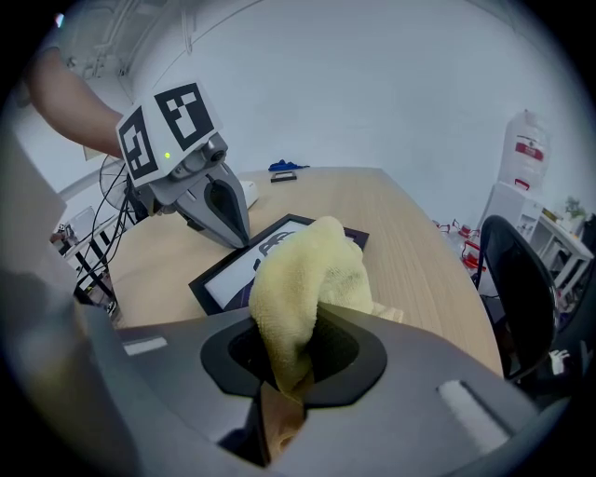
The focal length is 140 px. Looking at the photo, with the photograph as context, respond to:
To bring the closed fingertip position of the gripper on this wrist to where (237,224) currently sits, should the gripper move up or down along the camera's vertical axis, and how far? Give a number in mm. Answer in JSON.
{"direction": "up", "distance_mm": 67}

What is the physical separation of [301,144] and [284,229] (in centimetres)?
79.4

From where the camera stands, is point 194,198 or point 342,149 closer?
point 194,198

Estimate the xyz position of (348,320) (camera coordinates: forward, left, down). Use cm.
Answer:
(7.1, -2.9, 4.8)

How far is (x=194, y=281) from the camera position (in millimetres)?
149

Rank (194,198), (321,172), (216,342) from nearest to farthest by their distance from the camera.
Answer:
(216,342) < (194,198) < (321,172)

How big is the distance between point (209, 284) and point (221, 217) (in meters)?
0.082

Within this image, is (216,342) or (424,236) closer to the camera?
(216,342)

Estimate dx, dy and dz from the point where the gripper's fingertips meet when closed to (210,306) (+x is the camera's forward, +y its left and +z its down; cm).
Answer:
(1.4, 8.0, 2.0)

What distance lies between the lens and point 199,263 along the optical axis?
19.4cm

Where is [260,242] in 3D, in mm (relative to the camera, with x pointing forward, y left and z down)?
(209, 56, 11)

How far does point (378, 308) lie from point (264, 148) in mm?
1054

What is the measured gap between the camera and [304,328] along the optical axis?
7.6cm

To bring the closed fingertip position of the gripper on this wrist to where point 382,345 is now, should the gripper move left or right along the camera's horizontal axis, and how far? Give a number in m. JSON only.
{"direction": "right", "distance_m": 0.044}

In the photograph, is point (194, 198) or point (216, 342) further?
point (194, 198)

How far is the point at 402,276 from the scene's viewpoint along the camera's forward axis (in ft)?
0.449

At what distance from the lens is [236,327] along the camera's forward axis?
0.063 m

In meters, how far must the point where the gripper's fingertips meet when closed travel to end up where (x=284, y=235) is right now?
0.126

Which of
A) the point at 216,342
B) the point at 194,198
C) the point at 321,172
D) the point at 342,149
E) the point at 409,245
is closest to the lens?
the point at 216,342

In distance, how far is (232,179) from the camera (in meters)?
0.180

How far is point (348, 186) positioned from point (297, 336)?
456 millimetres

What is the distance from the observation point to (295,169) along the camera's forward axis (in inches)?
32.88

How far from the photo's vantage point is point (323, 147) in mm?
769

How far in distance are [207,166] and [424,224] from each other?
1.174 feet

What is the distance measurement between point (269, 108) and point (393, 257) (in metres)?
1.041

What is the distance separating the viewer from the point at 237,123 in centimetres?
80.7

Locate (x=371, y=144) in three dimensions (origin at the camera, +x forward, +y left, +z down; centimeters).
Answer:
(67.1, -42.1, -51.6)
